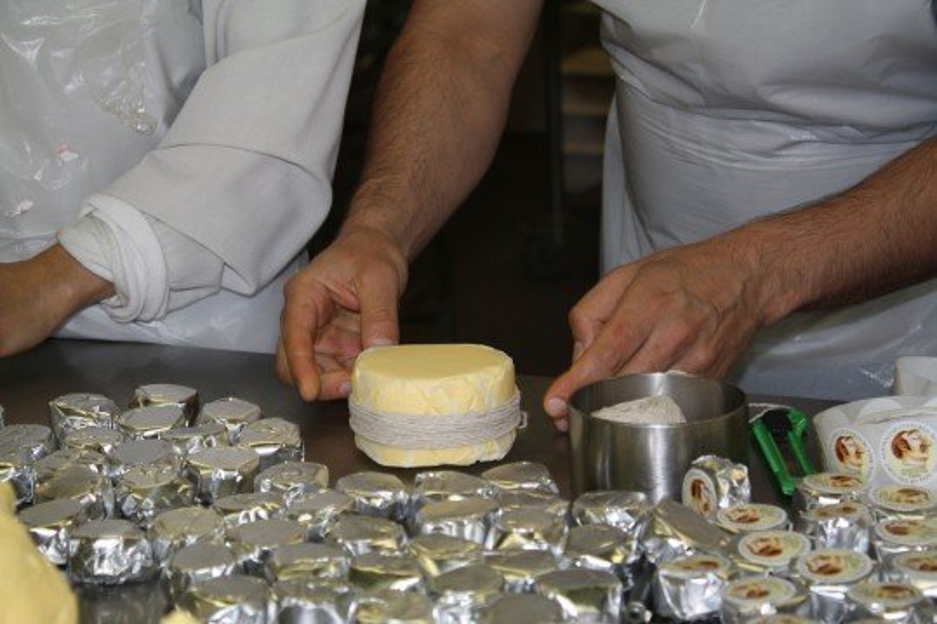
I want to know how far pixel (195, 204) is from the camera. Answer in feet. Roughly is fine. -> 6 ft.
Can you estimate how far pixel (842, 157) is from the foil-wrapped package at (108, 553), in feet? Roughly is fine. -> 3 ft.
Depth of the foil-wrapped package at (108, 553) from the viewer, in feet? Roughly is fine. -> 5 ft.
Am I right that pixel (414, 66) is closer to the camera than the wrapped cheese round at (433, 404), or not? (yes/no) -> No.
